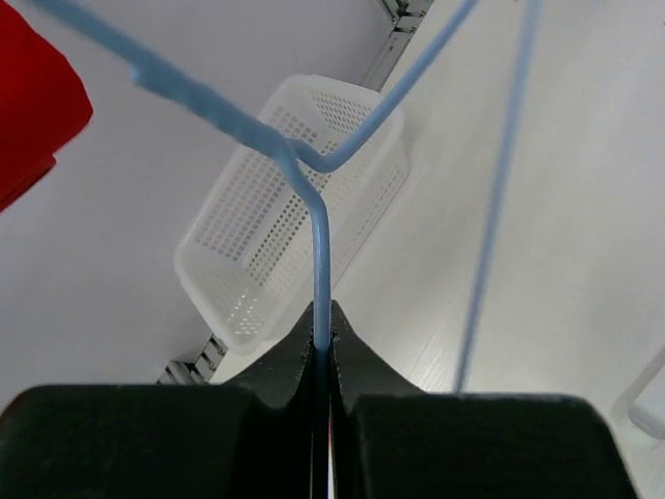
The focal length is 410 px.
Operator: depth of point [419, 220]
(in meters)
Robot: 0.511 meters.
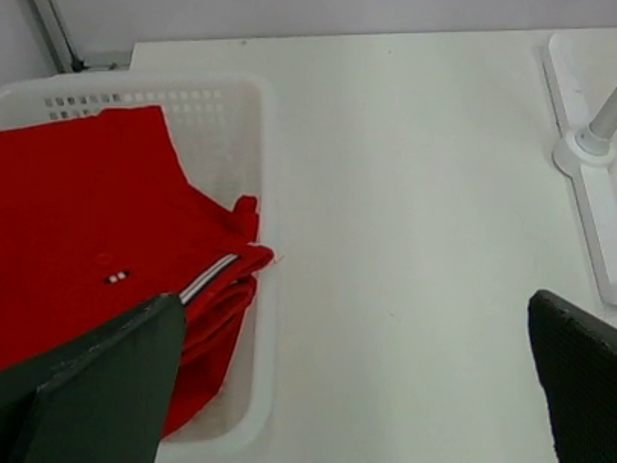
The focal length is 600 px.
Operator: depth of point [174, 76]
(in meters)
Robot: 0.544 meters.
